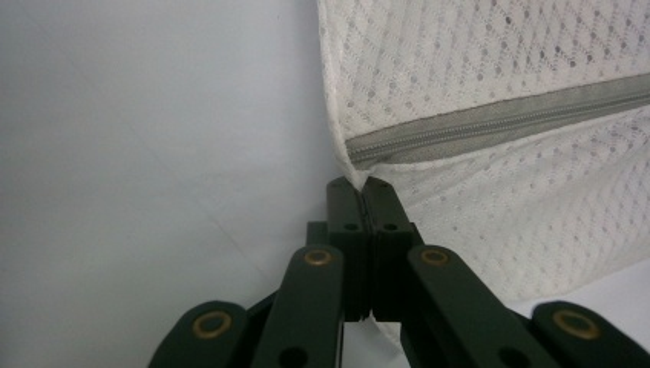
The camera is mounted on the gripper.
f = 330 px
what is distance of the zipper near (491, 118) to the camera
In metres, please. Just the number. 0.120
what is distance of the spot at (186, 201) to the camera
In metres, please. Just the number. 0.108
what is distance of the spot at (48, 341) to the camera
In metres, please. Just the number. 0.092
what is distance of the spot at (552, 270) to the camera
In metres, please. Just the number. 0.132
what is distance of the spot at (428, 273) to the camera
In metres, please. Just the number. 0.064
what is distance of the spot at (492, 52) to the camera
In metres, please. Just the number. 0.125
